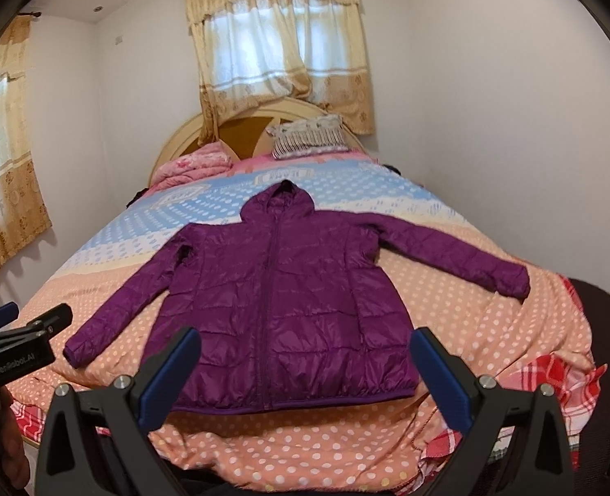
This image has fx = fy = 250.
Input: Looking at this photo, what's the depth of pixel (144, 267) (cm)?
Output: From the viewpoint of this photo, pixel (144, 267) is 56.3 cm away.
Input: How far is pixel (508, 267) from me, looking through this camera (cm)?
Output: In this image, the depth of pixel (508, 267) is roughly 35.6 cm.
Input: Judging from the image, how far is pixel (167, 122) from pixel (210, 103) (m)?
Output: The Euclidean distance from pixel (167, 122) to pixel (210, 103) measures 0.459 m.
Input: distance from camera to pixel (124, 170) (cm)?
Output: Pixel (124, 170) is at a depth of 192.4 cm.
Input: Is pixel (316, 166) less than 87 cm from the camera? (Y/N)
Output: N
